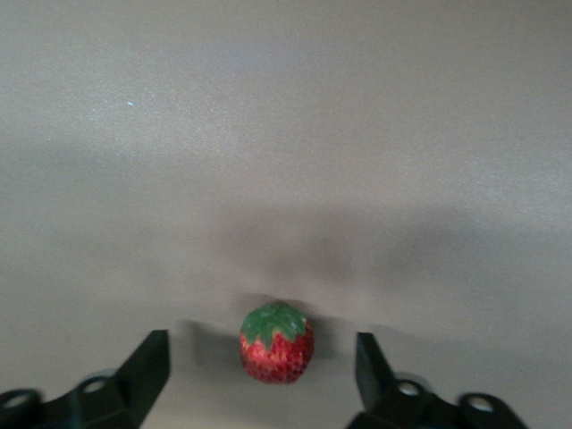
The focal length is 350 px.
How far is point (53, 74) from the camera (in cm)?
14.9
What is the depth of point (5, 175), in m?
0.155
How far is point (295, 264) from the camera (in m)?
0.156
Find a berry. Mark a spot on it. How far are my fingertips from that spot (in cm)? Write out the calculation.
Where the fingertips would meet: at (265, 341), depth ≈ 16.4 cm
Berry: at (276, 344), depth ≈ 13.8 cm
Forward = object depth - fingertip depth = 13.8 - 16.4 = -2.6 cm
Right of the fingertips ≈ 0.6 cm
Down from the fingertips ≈ -0.8 cm
Total distance = sqrt(forward^2 + right^2 + down^2) = sqrt((-2.6)^2 + 0.6^2 + (-0.8)^2) = 2.8 cm
